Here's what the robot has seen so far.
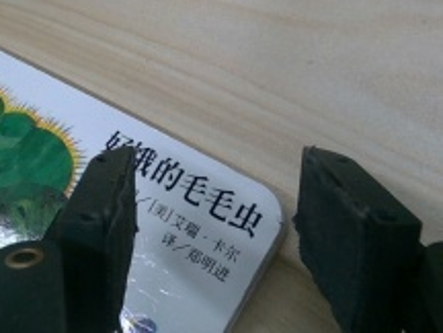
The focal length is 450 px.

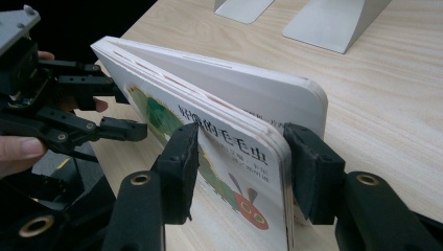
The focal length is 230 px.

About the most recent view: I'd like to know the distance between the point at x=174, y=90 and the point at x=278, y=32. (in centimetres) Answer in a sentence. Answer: A string stretched from the point at x=174, y=90 to the point at x=278, y=32 would measure 21.5 centimetres.
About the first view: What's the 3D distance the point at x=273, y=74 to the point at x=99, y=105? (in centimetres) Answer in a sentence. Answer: The real-world distance between the point at x=273, y=74 and the point at x=99, y=105 is approximately 5.5 centimetres.
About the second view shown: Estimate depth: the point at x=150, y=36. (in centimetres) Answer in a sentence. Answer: The camera sees the point at x=150, y=36 at a depth of 41.8 centimetres.
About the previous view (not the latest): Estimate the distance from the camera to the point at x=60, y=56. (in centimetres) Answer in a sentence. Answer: The range from the camera to the point at x=60, y=56 is 16.7 centimetres.
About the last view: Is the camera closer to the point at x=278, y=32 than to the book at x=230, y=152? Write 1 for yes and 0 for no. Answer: 0
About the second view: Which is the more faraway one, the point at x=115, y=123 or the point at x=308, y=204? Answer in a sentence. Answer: Comparing how far the point at x=115, y=123 and the point at x=308, y=204 are from the camera, the farther is the point at x=115, y=123.
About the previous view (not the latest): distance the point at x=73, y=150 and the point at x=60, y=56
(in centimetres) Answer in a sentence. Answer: Between the point at x=73, y=150 and the point at x=60, y=56, the distance is 5.4 centimetres.
